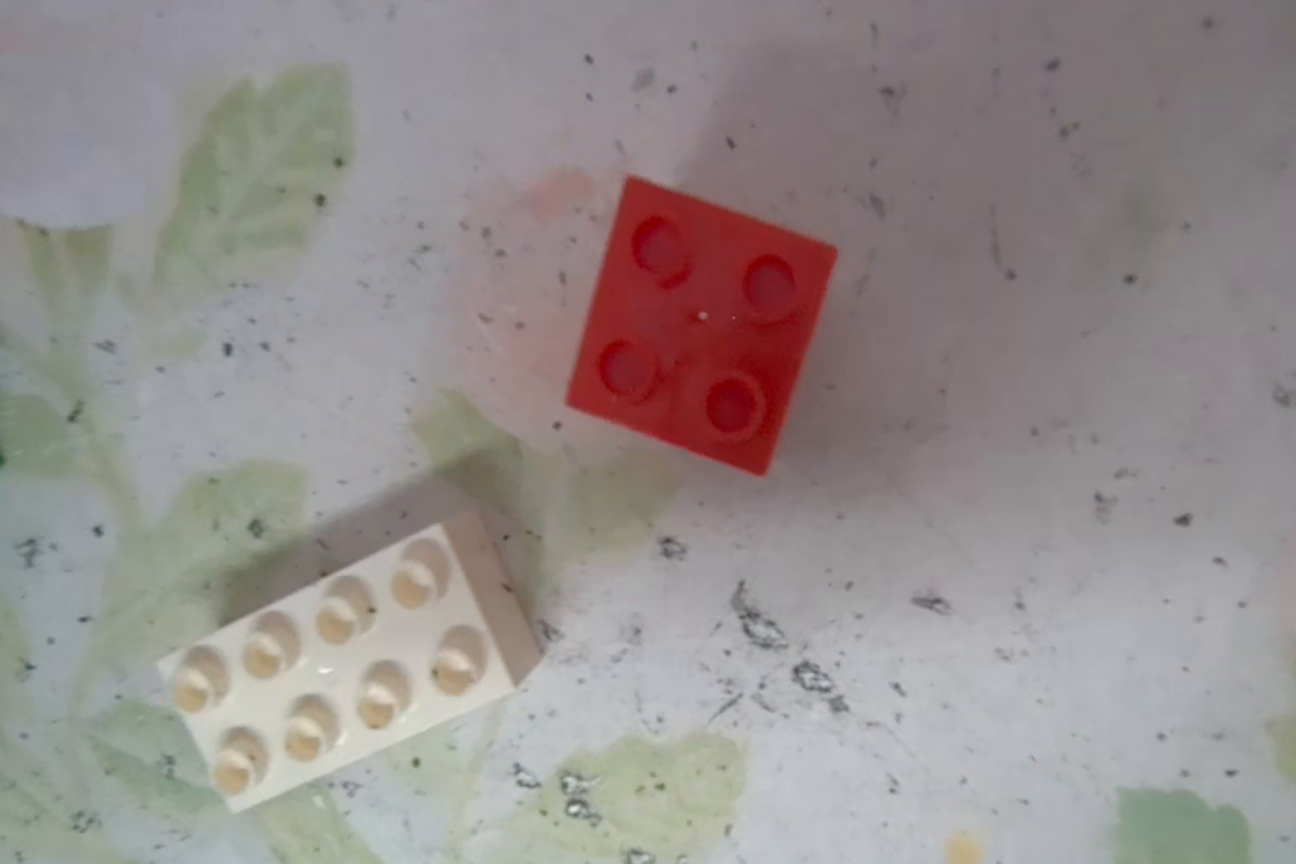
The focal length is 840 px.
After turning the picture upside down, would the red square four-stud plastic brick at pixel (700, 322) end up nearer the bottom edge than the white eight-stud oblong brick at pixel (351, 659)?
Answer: yes
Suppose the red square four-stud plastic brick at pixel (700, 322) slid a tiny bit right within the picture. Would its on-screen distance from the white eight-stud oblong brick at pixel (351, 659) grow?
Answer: yes
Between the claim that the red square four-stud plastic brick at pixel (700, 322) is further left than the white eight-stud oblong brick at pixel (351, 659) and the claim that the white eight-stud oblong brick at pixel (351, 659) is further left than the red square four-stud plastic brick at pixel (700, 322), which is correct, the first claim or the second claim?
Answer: the second claim
